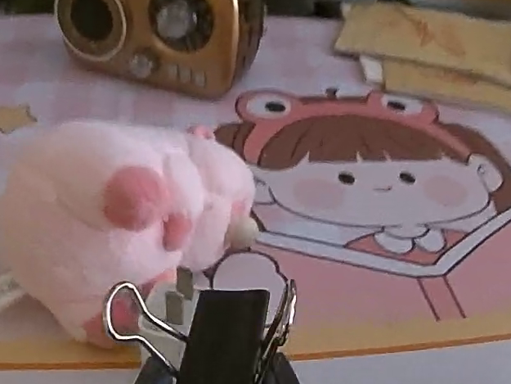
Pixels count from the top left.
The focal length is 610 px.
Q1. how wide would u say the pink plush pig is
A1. 0.070 m

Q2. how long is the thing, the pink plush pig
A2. 0.099 m

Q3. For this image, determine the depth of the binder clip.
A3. 0.127 m

